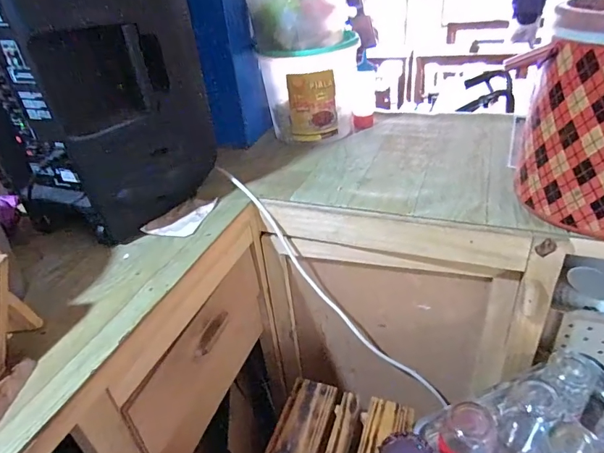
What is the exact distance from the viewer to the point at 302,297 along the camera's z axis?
98.4 cm

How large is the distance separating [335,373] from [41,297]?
71.0 cm

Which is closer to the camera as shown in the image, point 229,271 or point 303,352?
point 229,271

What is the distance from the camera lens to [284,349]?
3.592ft

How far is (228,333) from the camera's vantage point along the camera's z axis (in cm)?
84.5

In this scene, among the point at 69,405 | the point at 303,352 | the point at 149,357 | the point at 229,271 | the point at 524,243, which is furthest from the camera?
the point at 303,352

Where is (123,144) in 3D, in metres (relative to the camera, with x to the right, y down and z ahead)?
(-0.314, -0.144, 0.733)

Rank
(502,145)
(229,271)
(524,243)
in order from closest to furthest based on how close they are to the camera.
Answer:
(524,243) → (229,271) → (502,145)

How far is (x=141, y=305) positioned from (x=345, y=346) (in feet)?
1.91

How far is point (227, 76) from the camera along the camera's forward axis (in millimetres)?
999

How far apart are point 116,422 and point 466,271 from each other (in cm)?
64.4

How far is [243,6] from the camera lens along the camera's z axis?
38.47 inches

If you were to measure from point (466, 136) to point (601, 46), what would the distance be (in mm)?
492

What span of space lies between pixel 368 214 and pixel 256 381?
1.910 feet

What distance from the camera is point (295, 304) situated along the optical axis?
3.274ft

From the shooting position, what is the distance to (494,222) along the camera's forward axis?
0.72 m

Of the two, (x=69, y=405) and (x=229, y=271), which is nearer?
(x=69, y=405)

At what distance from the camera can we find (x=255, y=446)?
1.04 m

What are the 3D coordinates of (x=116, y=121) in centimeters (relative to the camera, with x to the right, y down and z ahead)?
(-31.6, -18.0, 71.2)

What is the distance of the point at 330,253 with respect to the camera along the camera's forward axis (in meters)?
0.89

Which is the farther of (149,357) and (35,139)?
(35,139)

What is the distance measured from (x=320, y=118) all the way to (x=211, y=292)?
1.704ft

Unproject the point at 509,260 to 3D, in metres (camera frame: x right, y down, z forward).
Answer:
(0.360, 0.058, 0.725)
